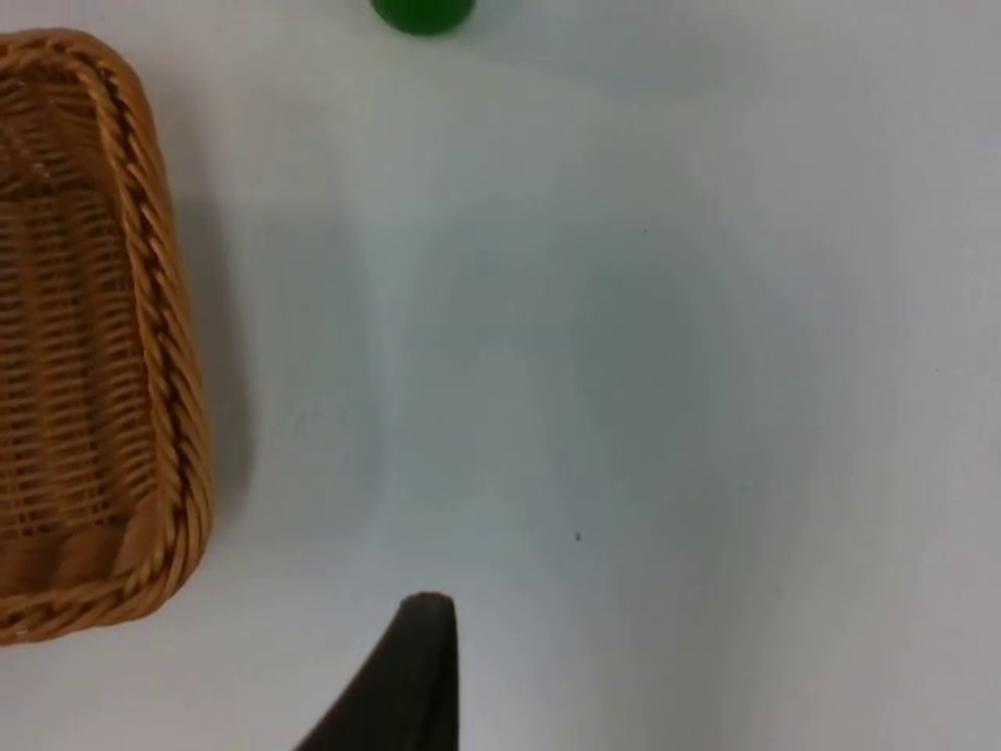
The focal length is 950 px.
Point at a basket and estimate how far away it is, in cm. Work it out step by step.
Pixel: (158, 360)
Endpoints: (106, 46), (106, 625)
Span in the image = 625 - 46 = 579 px
Real span ≈ 18.7 cm
Distance = focal length × real span / span in the image = 950 × 18.7 / 579 = 30.7 cm
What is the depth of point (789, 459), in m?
0.355
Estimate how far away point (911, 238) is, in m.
0.371
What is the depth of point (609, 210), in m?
0.375
